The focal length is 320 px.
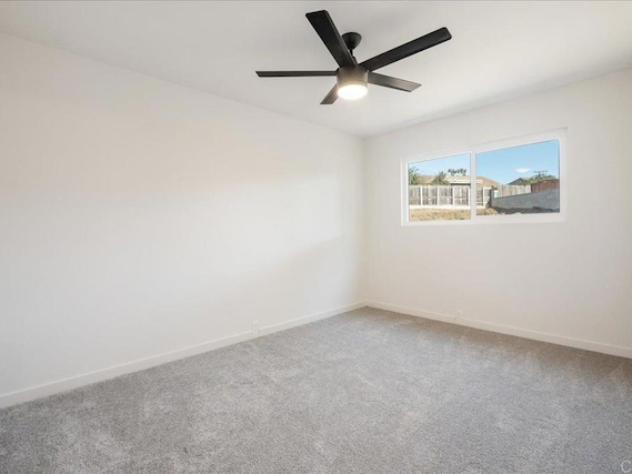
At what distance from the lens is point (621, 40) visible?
2.30 m

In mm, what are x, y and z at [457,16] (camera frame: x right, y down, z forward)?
(932, -1457, 2076)

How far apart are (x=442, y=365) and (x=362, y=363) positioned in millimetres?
692

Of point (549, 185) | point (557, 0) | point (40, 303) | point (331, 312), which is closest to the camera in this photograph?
point (557, 0)

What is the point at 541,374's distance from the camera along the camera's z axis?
252 centimetres

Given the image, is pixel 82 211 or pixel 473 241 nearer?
pixel 82 211

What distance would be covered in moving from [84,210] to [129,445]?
1762 millimetres

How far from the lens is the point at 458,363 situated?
279 centimetres

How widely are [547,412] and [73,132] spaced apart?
12.9ft

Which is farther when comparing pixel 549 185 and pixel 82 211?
pixel 549 185

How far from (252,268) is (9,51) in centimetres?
256

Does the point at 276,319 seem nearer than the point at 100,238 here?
No

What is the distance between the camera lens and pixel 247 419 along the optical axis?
6.75ft

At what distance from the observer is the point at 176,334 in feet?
10.0

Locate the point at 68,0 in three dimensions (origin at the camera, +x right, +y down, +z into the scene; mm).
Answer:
(-1488, -1424, 1952)

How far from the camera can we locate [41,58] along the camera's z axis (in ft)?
7.90

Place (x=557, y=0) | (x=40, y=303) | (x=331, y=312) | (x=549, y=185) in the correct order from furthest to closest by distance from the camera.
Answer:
(x=331, y=312) > (x=549, y=185) > (x=40, y=303) > (x=557, y=0)

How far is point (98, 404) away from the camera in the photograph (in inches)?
89.6

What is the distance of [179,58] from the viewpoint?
2.59 meters

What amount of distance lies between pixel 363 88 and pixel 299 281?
97.6 inches

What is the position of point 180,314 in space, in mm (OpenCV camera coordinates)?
(-1295, 745, 3083)

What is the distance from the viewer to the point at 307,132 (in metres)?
4.15

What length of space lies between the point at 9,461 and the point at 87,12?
2.67 m
